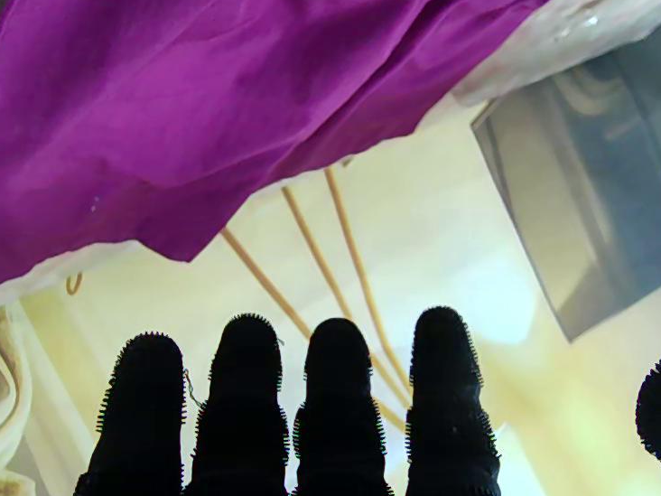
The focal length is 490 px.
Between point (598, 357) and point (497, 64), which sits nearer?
point (497, 64)

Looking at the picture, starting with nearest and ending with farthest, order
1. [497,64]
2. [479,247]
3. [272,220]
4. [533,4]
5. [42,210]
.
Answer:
1. [42,210]
2. [533,4]
3. [497,64]
4. [272,220]
5. [479,247]

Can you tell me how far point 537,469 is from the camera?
0.68 metres

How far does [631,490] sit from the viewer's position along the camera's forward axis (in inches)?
28.40

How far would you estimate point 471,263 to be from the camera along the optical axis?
71.3 cm

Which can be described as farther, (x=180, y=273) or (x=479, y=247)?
(x=479, y=247)

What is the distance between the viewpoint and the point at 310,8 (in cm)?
23.1

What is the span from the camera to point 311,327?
2.058ft

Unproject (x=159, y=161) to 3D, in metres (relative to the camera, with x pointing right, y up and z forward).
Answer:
(-0.105, 0.053, 0.311)

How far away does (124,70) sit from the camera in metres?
0.19

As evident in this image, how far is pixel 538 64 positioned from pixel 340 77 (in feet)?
1.61

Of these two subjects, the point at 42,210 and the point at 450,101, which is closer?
the point at 42,210

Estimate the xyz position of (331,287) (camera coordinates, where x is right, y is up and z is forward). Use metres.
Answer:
(0.002, -0.053, 0.645)

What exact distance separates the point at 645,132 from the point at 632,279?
10.36 inches

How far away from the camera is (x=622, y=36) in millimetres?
751

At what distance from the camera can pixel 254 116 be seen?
0.989 feet

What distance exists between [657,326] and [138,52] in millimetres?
901

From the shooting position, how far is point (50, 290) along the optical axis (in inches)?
20.94

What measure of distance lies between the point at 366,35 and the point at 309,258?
0.42 m

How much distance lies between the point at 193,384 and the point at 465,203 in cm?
44.6

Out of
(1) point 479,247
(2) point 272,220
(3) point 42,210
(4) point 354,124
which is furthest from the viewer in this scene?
(1) point 479,247

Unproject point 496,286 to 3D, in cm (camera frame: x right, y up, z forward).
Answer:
(24.5, -5.8, 72.1)

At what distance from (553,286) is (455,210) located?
0.20 metres
